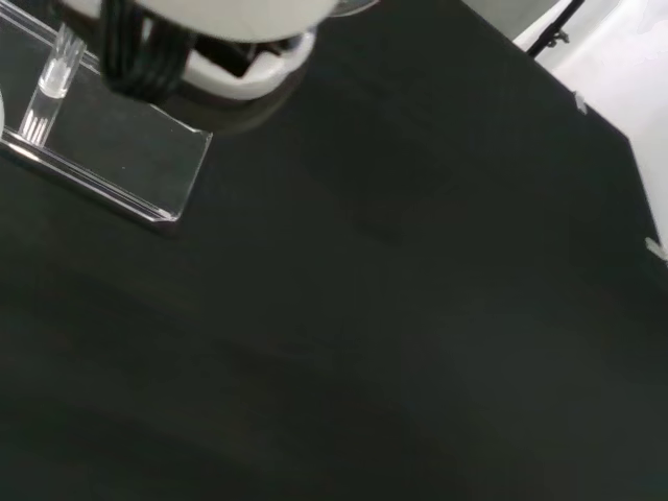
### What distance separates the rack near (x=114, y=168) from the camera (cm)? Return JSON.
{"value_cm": 40.6}

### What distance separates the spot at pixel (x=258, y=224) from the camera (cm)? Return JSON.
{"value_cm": 45.7}

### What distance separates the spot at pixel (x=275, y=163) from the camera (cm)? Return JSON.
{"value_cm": 50.1}

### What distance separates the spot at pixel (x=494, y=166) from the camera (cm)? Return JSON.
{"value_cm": 71.6}

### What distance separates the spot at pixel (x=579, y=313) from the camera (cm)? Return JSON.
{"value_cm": 66.3}

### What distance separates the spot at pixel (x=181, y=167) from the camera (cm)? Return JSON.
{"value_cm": 43.9}

